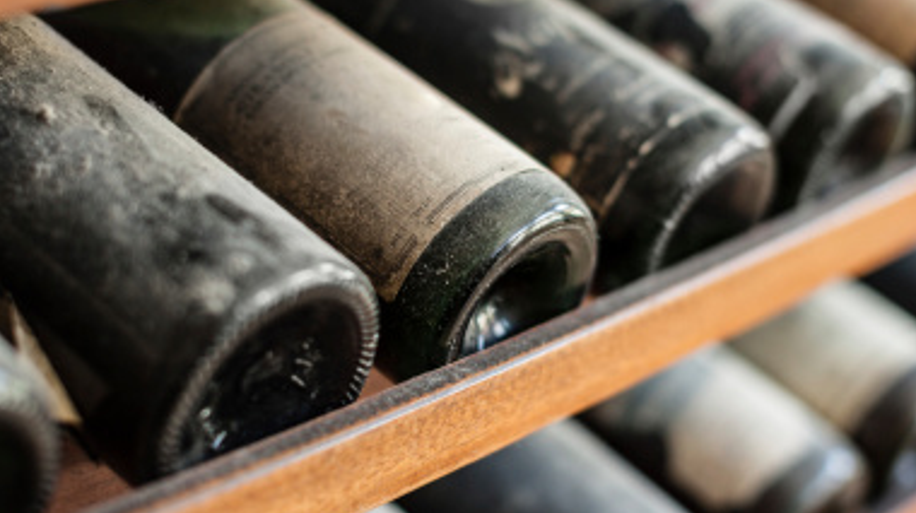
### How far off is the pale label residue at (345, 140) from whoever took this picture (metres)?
Its depth is about 0.612 metres.

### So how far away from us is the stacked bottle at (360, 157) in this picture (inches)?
Somewhere near 24.0 inches.

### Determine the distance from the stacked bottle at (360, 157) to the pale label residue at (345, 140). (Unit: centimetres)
My estimate is 0.8 centimetres.

